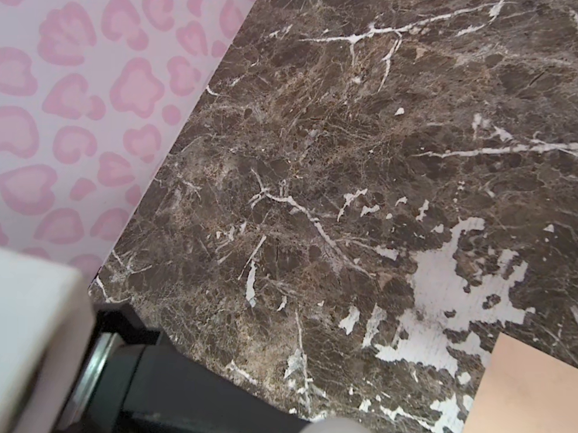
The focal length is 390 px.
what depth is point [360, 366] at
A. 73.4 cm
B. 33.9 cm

B

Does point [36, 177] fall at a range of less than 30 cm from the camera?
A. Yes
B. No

B

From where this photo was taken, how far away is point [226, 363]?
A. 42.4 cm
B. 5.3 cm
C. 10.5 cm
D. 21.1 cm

A

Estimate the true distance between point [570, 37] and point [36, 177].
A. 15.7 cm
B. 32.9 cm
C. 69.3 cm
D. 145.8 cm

C

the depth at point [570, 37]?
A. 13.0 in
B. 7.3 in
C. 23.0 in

A

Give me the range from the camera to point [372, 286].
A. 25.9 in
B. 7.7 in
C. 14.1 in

C

